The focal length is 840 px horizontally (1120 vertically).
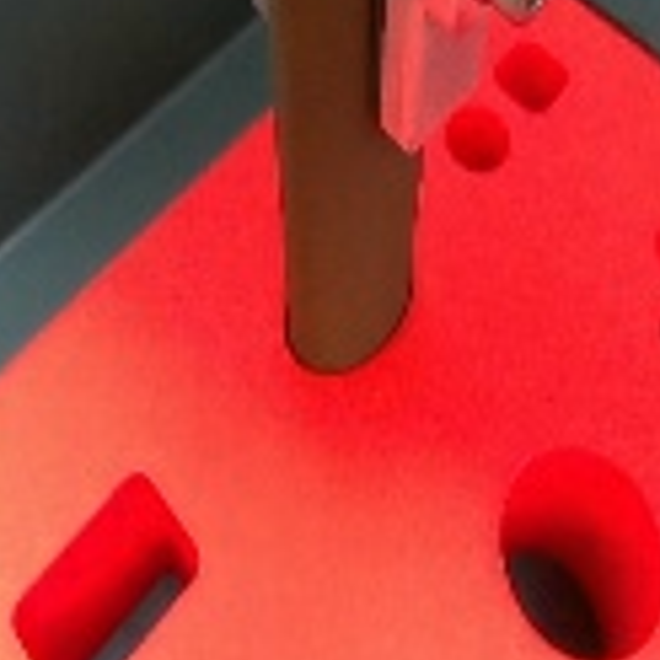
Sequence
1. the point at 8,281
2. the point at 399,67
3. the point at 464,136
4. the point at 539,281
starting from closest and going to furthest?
the point at 399,67, the point at 539,281, the point at 464,136, the point at 8,281

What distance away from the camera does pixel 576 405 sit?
0.651 feet

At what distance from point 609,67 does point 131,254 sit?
142 millimetres

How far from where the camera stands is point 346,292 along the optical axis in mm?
181

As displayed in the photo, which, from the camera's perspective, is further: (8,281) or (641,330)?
(8,281)

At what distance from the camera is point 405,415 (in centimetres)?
19.7

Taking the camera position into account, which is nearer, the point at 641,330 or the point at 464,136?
the point at 641,330

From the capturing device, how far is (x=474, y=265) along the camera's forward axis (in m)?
0.214

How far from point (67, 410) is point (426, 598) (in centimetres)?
8.7

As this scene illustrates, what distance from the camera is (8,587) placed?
18.1 cm

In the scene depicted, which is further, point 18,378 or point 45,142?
point 45,142

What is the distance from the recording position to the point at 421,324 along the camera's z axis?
20.6 centimetres

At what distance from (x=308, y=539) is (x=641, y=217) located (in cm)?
10.8

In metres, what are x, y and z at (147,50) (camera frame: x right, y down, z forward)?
(-0.064, -0.073, 0.286)

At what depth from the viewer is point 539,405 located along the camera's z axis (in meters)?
0.198

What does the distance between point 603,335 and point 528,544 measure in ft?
0.156

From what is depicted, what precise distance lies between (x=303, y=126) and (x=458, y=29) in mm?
34

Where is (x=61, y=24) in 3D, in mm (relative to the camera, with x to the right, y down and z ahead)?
(-86, -73, 260)

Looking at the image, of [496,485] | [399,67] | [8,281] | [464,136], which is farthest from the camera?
[8,281]

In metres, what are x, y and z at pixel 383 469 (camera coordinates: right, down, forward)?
(0.012, 0.023, 0.192)

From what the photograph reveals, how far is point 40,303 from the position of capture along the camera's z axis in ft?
0.870

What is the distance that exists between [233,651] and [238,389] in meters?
0.045

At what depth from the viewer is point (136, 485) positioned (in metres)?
0.196
